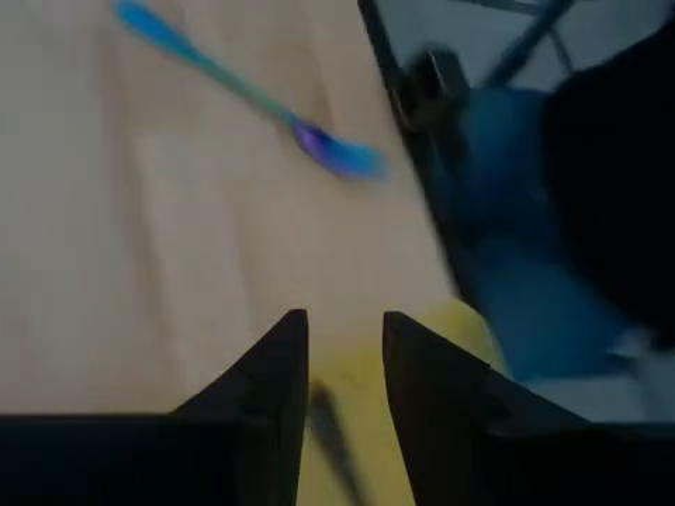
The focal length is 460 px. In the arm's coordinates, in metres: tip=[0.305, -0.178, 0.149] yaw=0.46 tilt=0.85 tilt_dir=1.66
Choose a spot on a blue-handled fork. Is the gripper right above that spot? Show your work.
Blue-handled fork: at (242, 85)
Spot straight below the gripper: (222, 406)
Gap right in the picture ≈ -0.008 m, ignoring height (the point only appears right of the landing spot because of the viewpoint)
Gap up in the picture ≈ 0.205 m
Picture right, in the arm's axes = (cos(yaw), sin(yaw)) = (cos(0.46), sin(0.46)) = (0.896, 0.444)
Picture up, in the arm's axes = (-sin(yaw), cos(yaw)) = (-0.444, 0.896)
Move = gap right · picture right + gap up · picture up = -0.008 · (0.896, 0.444) + 0.205 · (-0.444, 0.896) = (-0.098, 0.180) m
New position = tip + move = (0.305, -0.178) + (-0.098, 0.180) = (0.207, 0.002) m
Length of the move = √((-0.098)² + 0.180²) = 0.205 m
Lined up (within 0.02 m)? 0.205 ≥ 0.02, so no
